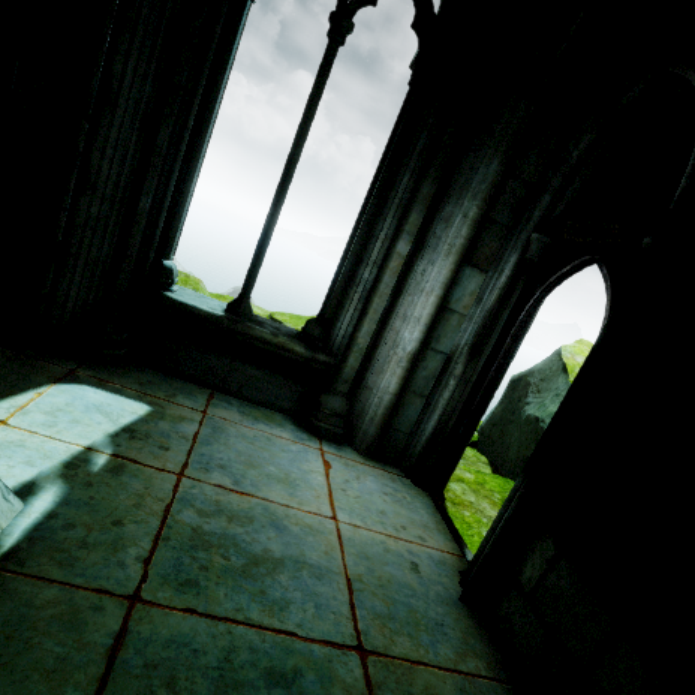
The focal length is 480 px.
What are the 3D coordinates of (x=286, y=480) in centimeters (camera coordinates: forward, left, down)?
(354, 46, 101)

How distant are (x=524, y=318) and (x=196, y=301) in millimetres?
2987

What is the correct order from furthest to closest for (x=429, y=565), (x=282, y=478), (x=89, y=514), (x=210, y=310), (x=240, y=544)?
(x=210, y=310), (x=282, y=478), (x=429, y=565), (x=240, y=544), (x=89, y=514)

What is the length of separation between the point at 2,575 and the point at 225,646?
0.95 metres

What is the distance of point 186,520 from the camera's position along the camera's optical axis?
8.62ft

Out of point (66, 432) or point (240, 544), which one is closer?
point (240, 544)

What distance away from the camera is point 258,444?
3.93 m

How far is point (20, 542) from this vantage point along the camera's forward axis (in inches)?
79.9

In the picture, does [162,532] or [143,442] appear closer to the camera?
[162,532]

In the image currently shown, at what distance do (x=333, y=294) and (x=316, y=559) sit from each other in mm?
2733

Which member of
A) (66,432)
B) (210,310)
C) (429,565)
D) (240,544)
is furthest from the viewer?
(210,310)

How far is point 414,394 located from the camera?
4546 mm

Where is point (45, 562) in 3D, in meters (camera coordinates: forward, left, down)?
(1.98, 1.32, 0.94)

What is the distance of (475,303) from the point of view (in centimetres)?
436

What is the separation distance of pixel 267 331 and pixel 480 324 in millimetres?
1976

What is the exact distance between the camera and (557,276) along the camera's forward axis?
3.77 metres

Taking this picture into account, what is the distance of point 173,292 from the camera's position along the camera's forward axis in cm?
458

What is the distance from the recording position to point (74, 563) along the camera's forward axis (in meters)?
2.04

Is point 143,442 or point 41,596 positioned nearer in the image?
point 41,596

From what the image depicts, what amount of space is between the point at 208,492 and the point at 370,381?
2.07 meters

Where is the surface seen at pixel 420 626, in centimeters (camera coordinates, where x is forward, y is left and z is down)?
(256, -41, 156)

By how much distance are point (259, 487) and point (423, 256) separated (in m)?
2.47

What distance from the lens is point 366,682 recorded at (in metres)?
2.06
